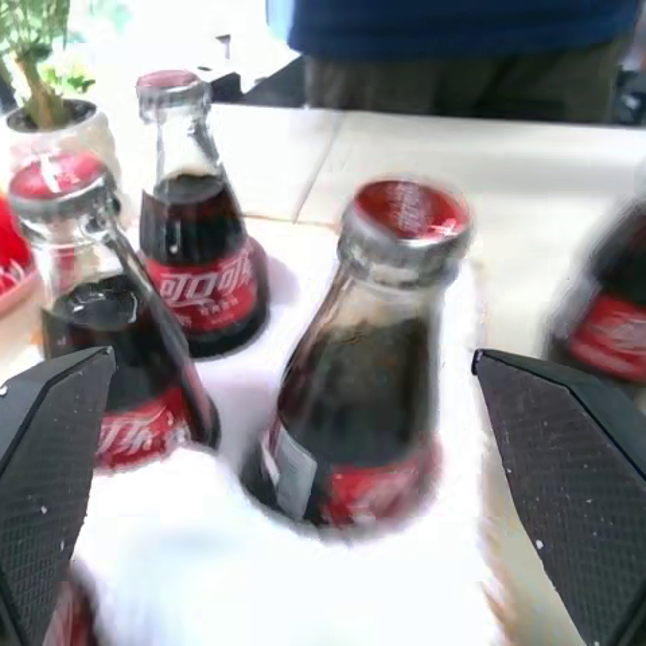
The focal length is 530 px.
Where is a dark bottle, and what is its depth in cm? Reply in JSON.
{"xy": [104, 302], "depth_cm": 16.4}
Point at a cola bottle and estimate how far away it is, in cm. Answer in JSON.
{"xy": [346, 456], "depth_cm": 15.2}
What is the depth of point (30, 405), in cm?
7.2
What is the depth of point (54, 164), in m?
0.155
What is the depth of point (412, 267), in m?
0.122
